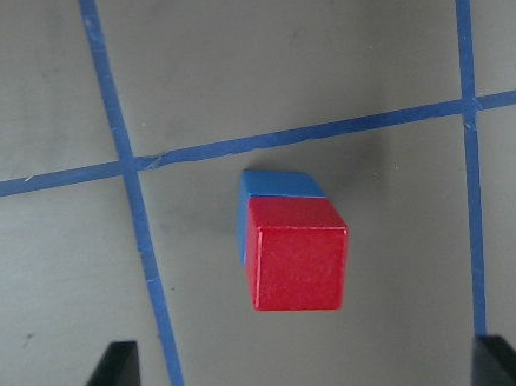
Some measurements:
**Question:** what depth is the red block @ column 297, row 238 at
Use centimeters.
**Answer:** Estimated at 28.4 centimetres.

